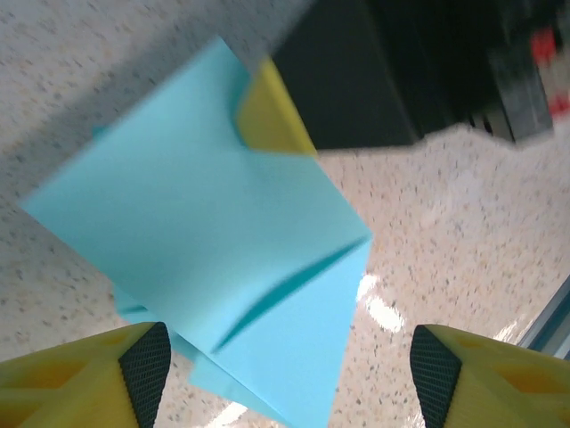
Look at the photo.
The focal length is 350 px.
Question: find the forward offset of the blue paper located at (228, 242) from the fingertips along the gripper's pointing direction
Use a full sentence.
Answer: The remaining forward travel before the fingers are even with the blue paper located at (228, 242) is 6.0 cm.

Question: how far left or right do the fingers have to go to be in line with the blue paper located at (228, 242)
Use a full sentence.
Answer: The side-to-side move that centers the gripper on the blue paper located at (228, 242) is 2.7 cm left.

